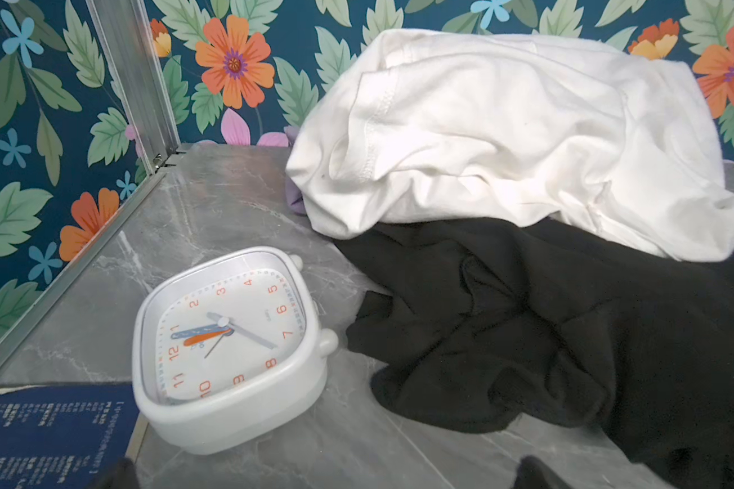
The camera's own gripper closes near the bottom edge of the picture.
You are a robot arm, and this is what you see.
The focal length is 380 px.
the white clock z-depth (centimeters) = 18.9
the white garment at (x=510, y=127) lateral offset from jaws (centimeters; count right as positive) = +10.8
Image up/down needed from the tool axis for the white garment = up
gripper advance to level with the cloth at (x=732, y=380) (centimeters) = 5.1
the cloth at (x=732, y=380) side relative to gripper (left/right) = right
